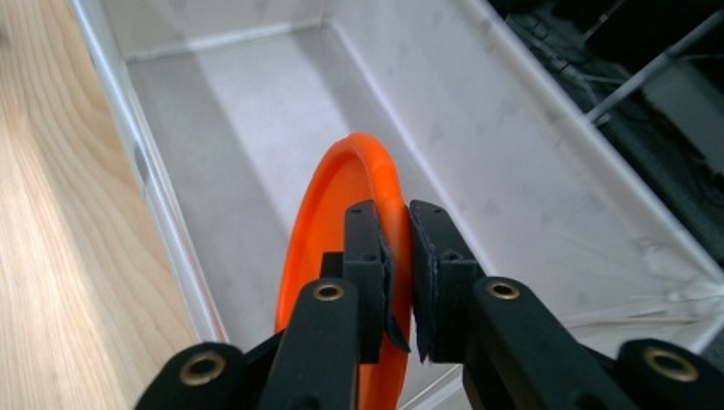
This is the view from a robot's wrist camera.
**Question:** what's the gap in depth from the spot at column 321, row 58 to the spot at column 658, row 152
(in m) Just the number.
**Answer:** 1.152

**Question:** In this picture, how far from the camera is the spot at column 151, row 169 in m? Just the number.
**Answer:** 0.165

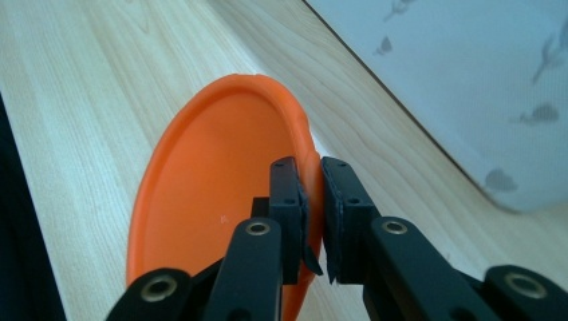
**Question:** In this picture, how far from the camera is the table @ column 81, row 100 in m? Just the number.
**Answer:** 0.233

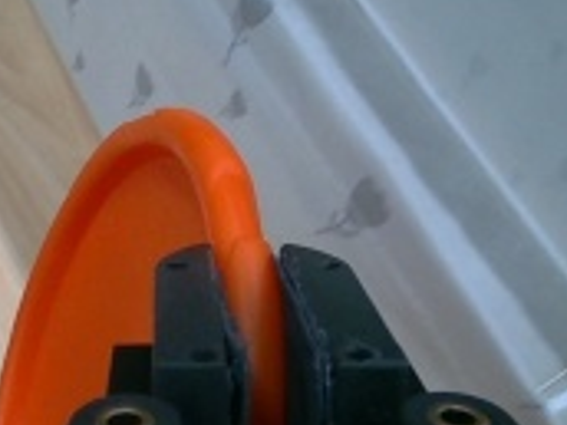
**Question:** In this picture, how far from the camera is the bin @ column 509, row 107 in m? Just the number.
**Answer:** 0.544

